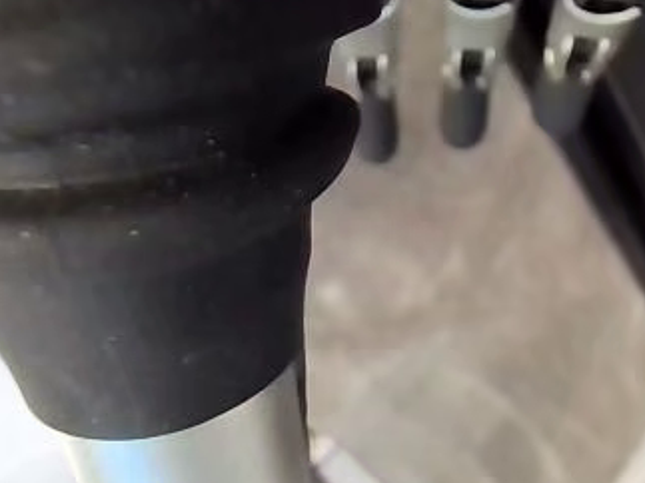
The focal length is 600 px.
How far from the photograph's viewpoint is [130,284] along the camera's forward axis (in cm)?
6.5

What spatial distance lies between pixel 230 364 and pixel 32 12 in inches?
1.74

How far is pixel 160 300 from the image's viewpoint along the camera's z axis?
67mm

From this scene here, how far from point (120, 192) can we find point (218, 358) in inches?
0.99

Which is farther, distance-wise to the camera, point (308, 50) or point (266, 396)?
point (266, 396)

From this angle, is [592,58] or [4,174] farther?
[592,58]

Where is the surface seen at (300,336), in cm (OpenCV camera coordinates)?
(-0.3, 1.4, 9.0)

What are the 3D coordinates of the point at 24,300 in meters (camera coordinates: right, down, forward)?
(-0.029, 0.006, 0.065)

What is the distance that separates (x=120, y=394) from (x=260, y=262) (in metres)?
0.022

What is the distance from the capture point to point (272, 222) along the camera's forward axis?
0.068 metres

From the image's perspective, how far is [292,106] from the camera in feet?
0.213

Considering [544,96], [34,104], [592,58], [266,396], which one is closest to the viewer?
[34,104]

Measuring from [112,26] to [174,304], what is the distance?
3.0 centimetres

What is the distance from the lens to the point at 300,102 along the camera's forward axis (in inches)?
2.60

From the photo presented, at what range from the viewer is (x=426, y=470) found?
22.1cm

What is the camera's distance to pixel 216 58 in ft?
0.180

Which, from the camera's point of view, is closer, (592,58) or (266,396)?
(266,396)

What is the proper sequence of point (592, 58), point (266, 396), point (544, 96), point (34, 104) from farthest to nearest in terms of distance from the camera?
point (544, 96), point (592, 58), point (266, 396), point (34, 104)

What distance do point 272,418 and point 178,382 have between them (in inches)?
0.72

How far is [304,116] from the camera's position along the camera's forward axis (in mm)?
67

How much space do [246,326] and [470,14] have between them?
0.082m

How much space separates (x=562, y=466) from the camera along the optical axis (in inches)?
9.86

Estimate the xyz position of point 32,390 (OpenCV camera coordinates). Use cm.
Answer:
(-3.3, 1.7, 7.7)
